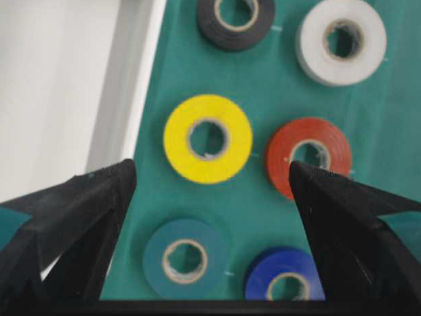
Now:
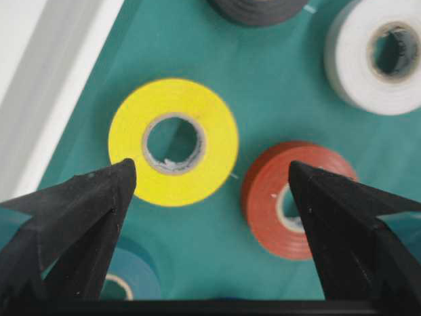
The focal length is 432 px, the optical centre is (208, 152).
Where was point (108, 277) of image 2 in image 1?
[185, 241]
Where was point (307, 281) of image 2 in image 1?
hidden
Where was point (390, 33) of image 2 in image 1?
[337, 28]
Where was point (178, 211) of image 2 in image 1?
[223, 189]
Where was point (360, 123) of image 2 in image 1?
[337, 96]
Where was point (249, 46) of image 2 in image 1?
[243, 63]
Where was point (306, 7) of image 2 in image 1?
[273, 27]
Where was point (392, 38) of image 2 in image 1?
[343, 32]
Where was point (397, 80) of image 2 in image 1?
[351, 58]
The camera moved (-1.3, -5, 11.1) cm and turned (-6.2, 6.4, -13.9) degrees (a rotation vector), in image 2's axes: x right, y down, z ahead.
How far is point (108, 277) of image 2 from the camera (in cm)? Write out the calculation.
In image 1: (185, 241)
Lens distortion: small
Corrected for the turn = (185, 241) rotated by (6.2, -6.4, 13.9) degrees = (122, 181)
Shift in y = 181 - 277 = -96 px
Pixels from centre = 181 - 152 = 29 px
Depth = (focal length × move down - pixels from centre × move ahead) / shift = (432 × (-5) - 29 × 11.1) / (-96) = (-2160 - 321.9) / (-96) = -2481.9 / (-96) = 25.9 cm
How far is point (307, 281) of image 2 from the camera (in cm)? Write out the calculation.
In image 1: hidden, so can't triangulate
Depth by eye ≈ 30.4 cm
